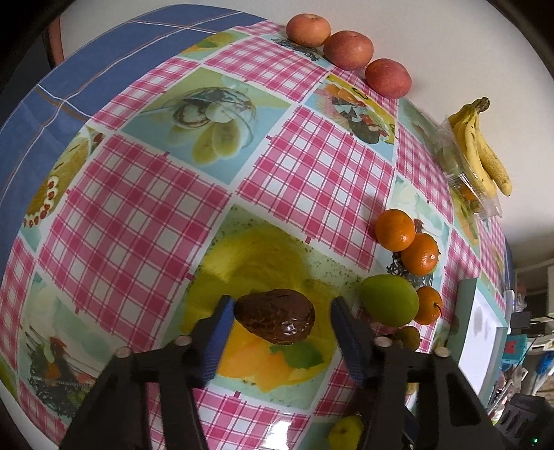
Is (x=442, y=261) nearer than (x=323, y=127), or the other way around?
(x=323, y=127)

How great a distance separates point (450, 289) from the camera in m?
0.202

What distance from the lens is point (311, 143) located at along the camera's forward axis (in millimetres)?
172

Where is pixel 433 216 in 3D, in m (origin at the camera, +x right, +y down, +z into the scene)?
(0.185, -0.033, 0.208)

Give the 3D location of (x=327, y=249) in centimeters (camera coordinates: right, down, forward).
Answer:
(3.5, 0.4, 15.4)

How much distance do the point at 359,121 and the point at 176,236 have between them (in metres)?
0.219

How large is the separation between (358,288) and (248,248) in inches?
3.57

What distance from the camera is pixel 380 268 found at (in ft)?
0.550

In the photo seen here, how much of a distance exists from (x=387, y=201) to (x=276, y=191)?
113 mm

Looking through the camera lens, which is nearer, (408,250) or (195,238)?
(195,238)

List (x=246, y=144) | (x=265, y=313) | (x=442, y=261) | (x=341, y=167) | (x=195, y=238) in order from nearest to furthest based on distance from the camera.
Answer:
(x=265, y=313) → (x=195, y=238) → (x=246, y=144) → (x=341, y=167) → (x=442, y=261)

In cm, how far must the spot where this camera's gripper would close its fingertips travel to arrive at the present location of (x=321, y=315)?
3.5

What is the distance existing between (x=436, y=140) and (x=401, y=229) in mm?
254

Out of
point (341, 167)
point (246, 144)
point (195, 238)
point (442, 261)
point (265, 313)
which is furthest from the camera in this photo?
point (442, 261)

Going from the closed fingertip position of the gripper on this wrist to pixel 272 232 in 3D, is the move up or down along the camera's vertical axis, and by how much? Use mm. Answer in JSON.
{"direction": "up", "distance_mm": 43}

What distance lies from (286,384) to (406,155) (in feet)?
0.897

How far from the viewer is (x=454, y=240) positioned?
21.5 centimetres

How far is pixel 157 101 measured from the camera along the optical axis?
0.136m

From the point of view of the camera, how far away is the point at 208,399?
0.342 feet

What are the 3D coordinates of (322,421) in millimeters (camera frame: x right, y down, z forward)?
(33, 139, 121)

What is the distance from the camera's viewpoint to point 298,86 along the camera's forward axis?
0.185 meters

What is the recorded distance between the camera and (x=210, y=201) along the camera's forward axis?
134 millimetres

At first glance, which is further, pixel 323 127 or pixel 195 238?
pixel 323 127

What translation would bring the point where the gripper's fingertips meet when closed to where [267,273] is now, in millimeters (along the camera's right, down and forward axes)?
(-8, -16, 6)

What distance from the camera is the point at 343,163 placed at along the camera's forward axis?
0.179 metres

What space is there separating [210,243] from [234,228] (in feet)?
0.062

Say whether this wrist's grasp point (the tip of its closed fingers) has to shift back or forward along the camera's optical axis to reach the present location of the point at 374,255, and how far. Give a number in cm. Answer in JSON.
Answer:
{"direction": "forward", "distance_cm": 3.7}
